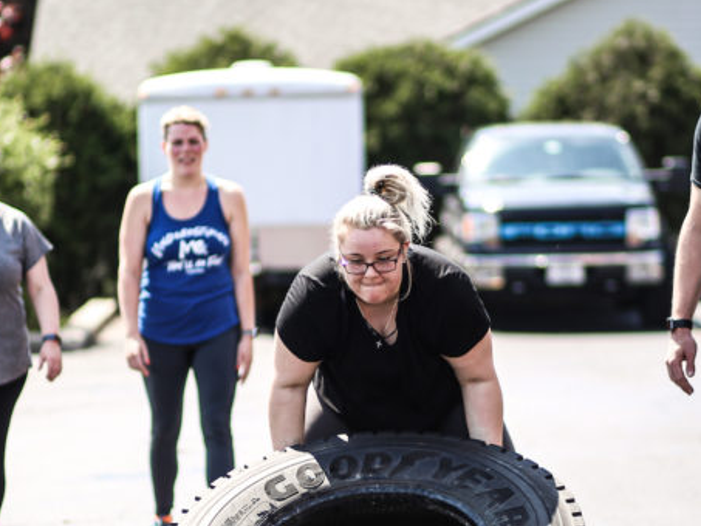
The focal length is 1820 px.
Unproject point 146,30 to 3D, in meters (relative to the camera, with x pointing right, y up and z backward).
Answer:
(-4.07, 4.64, -36.44)

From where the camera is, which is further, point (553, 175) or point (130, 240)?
point (553, 175)

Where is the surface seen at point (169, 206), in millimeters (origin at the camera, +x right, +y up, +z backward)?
(-789, 246, -7949)

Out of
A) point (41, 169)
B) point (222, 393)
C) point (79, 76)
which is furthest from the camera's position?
point (79, 76)

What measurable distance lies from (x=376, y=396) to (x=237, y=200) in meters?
2.45

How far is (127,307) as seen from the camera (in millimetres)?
7920

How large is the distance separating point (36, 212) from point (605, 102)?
35.2 ft

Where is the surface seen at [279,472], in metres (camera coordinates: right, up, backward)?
(-0.22, -0.64, -5.57)

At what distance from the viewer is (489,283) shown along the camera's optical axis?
61.4ft

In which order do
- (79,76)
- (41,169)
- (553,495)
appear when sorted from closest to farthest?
(553,495), (41,169), (79,76)

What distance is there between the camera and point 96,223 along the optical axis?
952 inches

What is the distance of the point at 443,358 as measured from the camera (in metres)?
5.62

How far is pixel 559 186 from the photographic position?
1928 cm

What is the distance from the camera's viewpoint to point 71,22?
36.6 m

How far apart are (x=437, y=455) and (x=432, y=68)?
22186 mm

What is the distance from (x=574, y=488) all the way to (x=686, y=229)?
3.53 meters

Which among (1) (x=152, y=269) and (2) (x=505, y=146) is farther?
(2) (x=505, y=146)

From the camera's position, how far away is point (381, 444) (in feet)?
18.3

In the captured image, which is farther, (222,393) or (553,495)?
(222,393)

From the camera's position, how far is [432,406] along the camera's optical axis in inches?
226

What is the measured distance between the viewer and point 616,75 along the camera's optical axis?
2729cm

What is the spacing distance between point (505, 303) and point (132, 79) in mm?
17099

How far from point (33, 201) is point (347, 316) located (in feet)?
45.3
